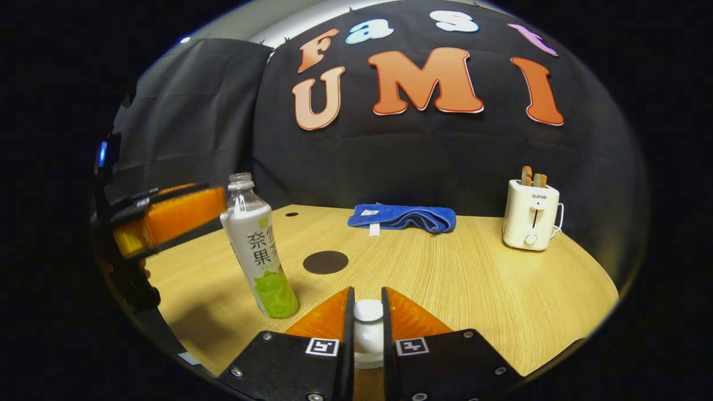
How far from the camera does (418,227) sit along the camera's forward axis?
1.693 ft

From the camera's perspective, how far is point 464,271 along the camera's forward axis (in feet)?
0.892

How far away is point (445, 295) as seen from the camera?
22.4cm

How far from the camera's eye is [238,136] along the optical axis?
874 millimetres

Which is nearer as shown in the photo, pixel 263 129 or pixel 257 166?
pixel 263 129

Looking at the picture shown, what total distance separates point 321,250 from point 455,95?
0.622m

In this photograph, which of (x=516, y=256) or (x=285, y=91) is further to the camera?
(x=285, y=91)

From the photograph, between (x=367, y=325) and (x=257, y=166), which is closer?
(x=367, y=325)

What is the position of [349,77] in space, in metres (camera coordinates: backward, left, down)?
(-0.577, 0.034, -0.537)

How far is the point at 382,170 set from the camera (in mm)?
637

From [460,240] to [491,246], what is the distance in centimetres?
8.5

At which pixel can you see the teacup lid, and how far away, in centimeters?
(368,313), 10.8 centimeters

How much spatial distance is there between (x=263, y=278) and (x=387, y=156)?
21.68 inches

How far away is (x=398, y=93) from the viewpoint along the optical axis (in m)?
0.516

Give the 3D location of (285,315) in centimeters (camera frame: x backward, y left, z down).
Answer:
(-19.9, 10.1, 17.7)

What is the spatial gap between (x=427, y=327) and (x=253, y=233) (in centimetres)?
18.0

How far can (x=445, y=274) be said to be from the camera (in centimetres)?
27.7

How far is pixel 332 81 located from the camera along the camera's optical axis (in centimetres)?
61.4
